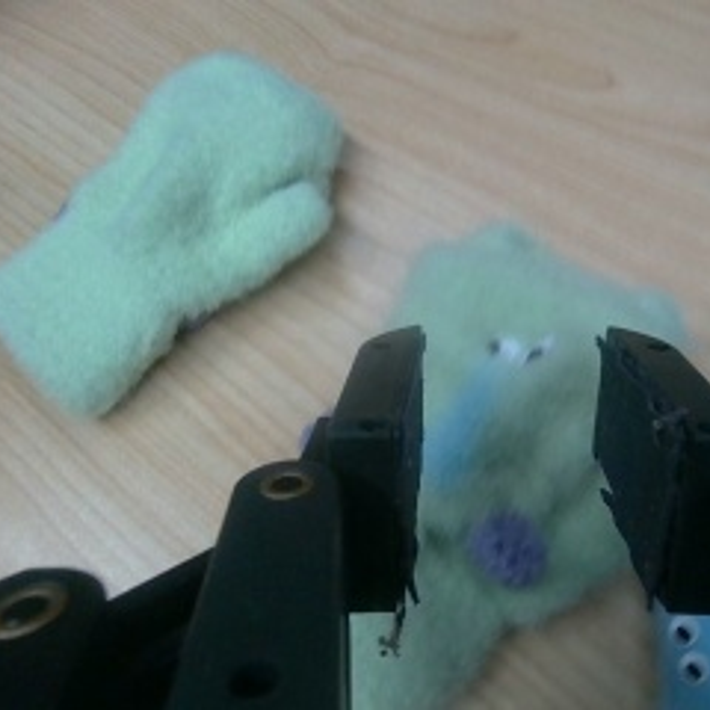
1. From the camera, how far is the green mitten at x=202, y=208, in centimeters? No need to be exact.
18
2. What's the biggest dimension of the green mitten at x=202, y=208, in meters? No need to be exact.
0.11
